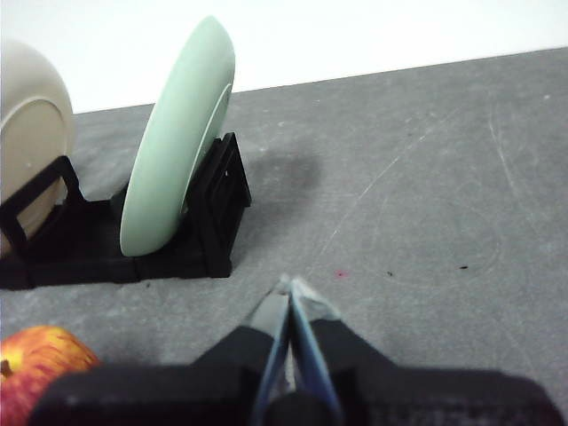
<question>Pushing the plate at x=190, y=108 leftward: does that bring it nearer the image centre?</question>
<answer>no</answer>
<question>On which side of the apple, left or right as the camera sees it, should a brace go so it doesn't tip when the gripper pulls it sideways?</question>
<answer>right</answer>
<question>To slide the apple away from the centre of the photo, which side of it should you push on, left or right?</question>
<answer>right</answer>
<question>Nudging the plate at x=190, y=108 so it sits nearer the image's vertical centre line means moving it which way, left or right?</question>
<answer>right</answer>
